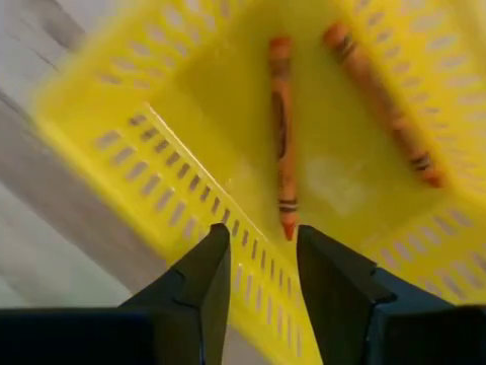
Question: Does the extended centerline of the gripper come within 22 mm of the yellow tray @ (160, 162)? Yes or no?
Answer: No

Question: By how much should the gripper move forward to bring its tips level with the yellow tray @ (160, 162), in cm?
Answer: 3.0 cm

